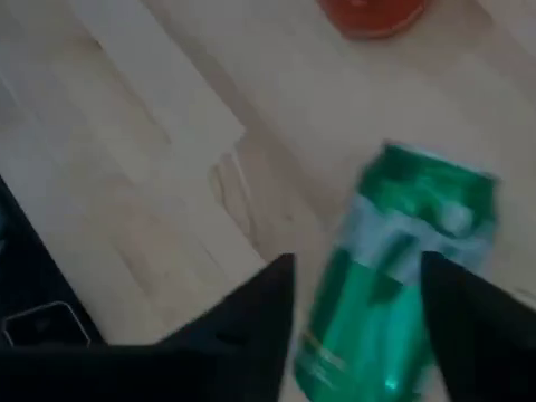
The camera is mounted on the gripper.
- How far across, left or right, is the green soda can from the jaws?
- That's 2.9 cm to the right.
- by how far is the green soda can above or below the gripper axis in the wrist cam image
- I'd say 0.4 cm up.
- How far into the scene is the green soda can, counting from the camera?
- Maybe 14.0 cm.
